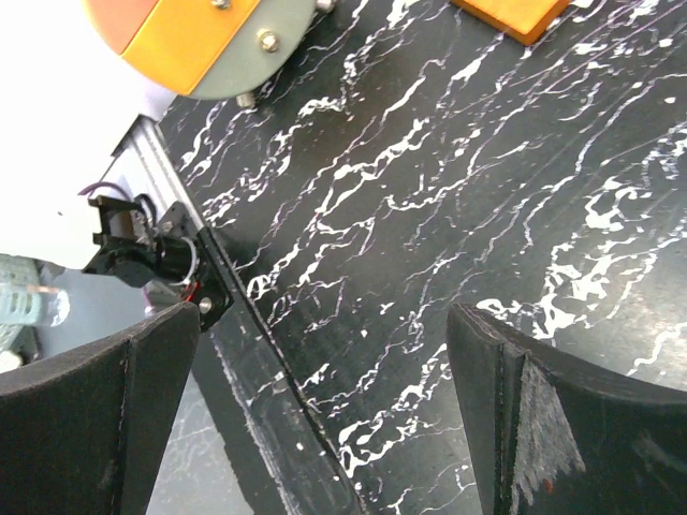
farther one between the surface at [558, 443] and the surface at [205, 168]	The surface at [205, 168]
the surface at [469, 356] vs the surface at [558, 75] farther	The surface at [558, 75]
the surface at [613, 436] or the surface at [311, 420] farther away	The surface at [311, 420]
the surface at [23, 341] range from camera	77.6 centimetres
